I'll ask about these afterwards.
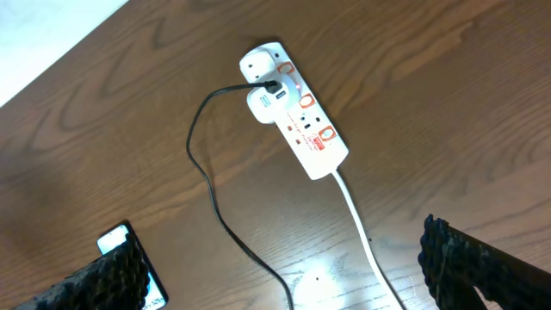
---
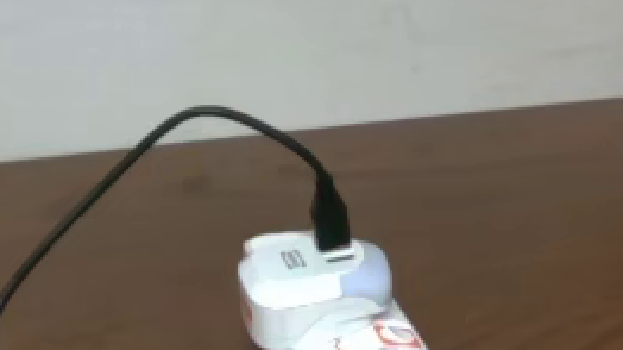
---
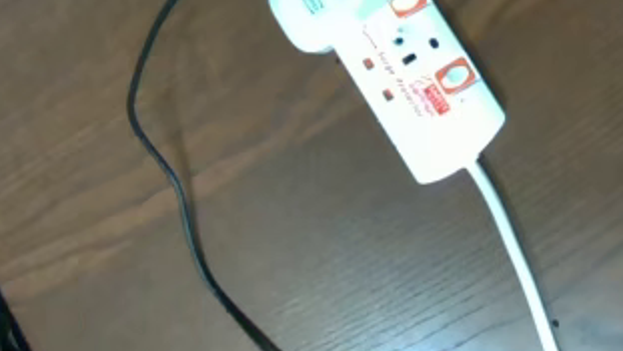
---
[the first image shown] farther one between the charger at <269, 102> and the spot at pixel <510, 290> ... charger at <269, 102>
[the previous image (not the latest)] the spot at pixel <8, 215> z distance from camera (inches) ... 20.1
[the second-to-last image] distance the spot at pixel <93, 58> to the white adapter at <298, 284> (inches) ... 12.2
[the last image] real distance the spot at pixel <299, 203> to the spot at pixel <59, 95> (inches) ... 7.5
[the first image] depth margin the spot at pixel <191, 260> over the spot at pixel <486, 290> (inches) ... 15.7
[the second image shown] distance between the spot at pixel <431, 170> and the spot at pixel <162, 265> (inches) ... 8.6
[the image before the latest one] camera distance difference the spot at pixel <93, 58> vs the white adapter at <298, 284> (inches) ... 9.3
